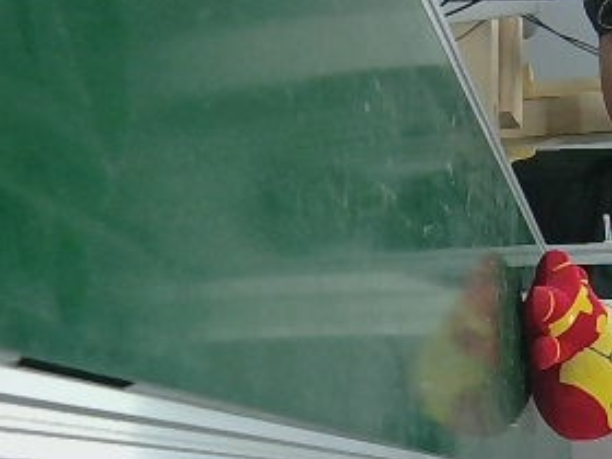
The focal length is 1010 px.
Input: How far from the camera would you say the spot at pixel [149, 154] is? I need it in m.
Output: I'd say 0.252 m.
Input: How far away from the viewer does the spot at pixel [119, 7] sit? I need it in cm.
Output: Maybe 24.3 cm.
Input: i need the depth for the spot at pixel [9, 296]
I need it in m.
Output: It's 0.198 m away.
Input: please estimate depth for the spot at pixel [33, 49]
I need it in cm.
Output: It's about 21.0 cm away.
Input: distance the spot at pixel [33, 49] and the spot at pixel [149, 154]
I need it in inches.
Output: Around 1.9 in, point to point.
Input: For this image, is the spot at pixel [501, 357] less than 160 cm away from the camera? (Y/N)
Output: Y
